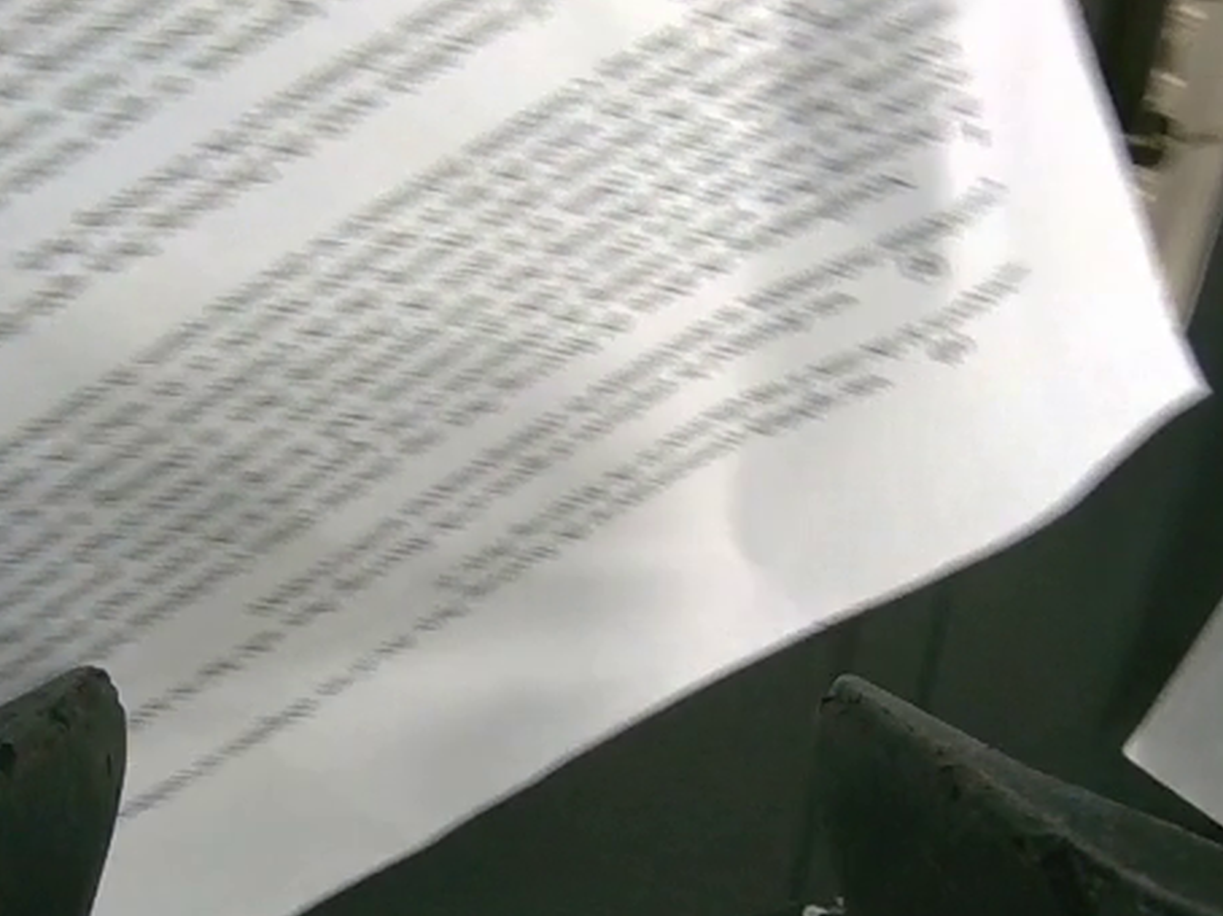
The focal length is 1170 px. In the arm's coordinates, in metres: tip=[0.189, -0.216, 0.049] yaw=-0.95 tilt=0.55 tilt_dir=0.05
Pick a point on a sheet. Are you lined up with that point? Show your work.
Sheet: at (365, 316)
Going straight down, the gripper lands at: (401, 598)
Error right in the picture ~ -0.005 m
Error up in the picture ~ 0.043 m
Picture right, in the arm's axes = (cos(yaw), sin(yaw)) = (cos(-0.95), sin(-0.95)) = (0.582, -0.813)
Picture up, in the arm's axes = (-sin(yaw), cos(yaw)) = (0.813, 0.582)
Move = error right * picture right + error up * picture up = -0.005 * (0.582, -0.813) + 0.043 * (0.813, 0.582) = (0.032, 0.029) m
Goal = tip + move = (0.189, -0.216) + (0.032, 0.029) = (0.221, -0.187) m
Distance to move = sqrt(0.032**2 + 0.029**2) = 0.043 m
Lined up (within 0.02 m)? 0.043 >= 0.02, so no
